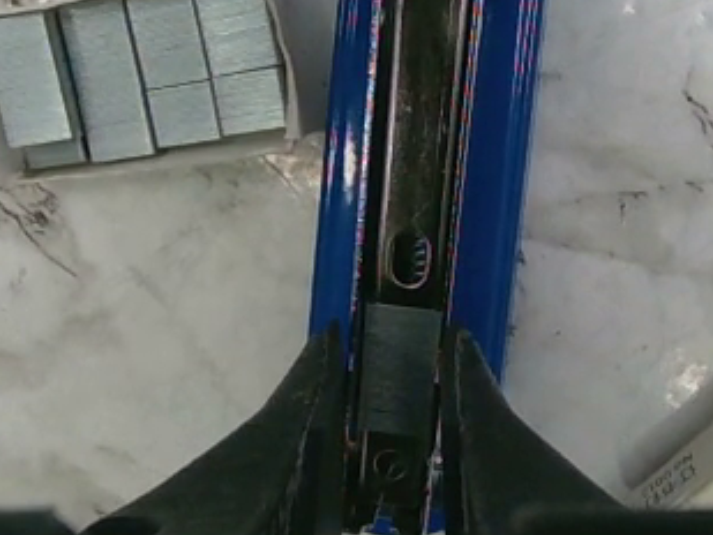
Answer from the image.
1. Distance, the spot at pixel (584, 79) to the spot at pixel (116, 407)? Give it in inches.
4.5 inches.
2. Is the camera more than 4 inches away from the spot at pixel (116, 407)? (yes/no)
Yes.
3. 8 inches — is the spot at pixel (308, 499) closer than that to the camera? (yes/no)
Yes.
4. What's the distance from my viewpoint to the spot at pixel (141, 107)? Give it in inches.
6.4 inches.
